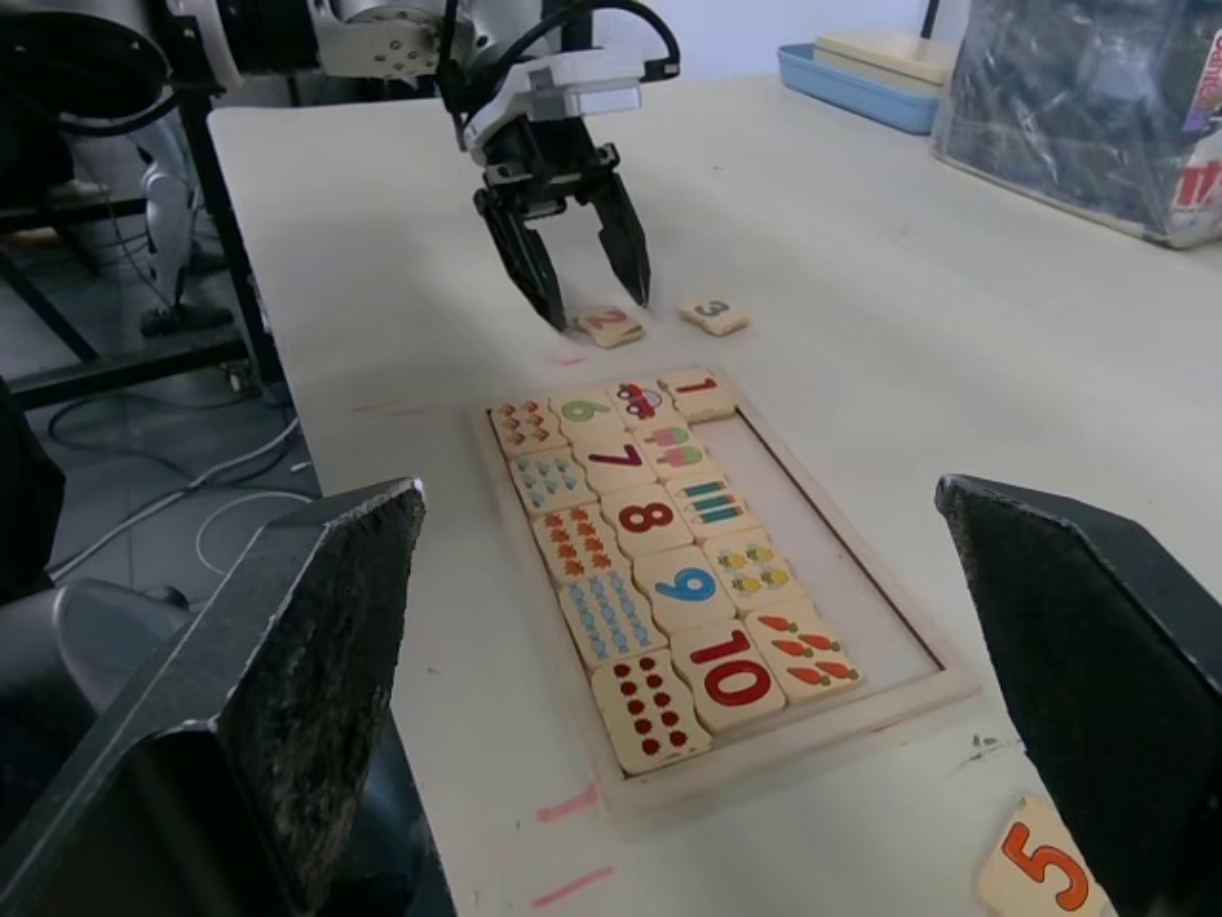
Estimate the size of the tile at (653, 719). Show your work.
Real size ≈ 3.4 cm
Opposite edges: (632, 661), (670, 763)
Apparent size = √((670 − 632)² + (763 − 661)²) = 109 px
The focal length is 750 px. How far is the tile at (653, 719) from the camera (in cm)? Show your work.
Depth = focal length × real size ÷ apparent size = 750 × 3.4 ÷ 109 = 23.4 cm
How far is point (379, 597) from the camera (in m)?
0.087
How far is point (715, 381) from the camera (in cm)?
36.7
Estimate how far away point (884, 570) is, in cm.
27.8
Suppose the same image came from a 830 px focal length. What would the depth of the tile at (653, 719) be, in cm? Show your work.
Depth = focal length × real size ÷ apparent size = 830 × 3.4 ÷ 109 = 25.9 cm
